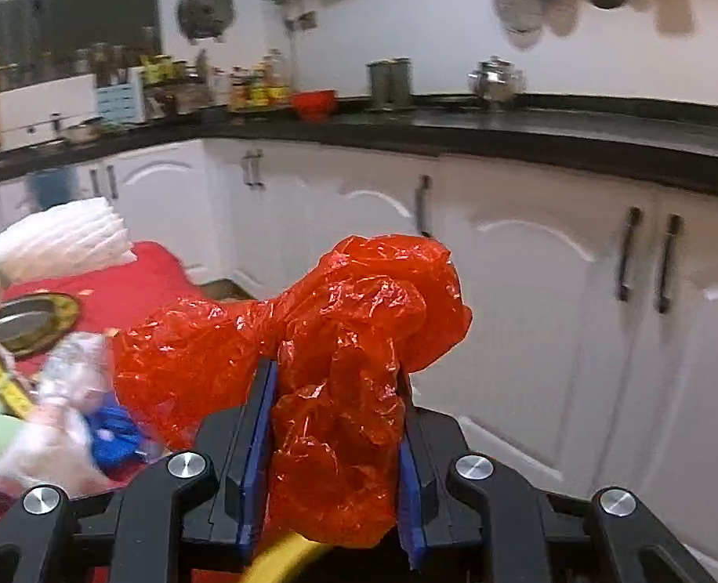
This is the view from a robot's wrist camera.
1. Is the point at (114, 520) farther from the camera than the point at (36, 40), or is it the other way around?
It's the point at (36, 40).
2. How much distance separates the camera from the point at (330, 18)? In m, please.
Close to 1.76 meters.
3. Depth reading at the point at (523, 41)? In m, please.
It's about 1.13 meters away.
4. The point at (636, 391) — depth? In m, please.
Close to 0.60 meters.
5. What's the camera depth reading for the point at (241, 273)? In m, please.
Estimated at 1.79 meters.
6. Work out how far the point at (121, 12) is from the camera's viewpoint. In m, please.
1.84 meters or so.
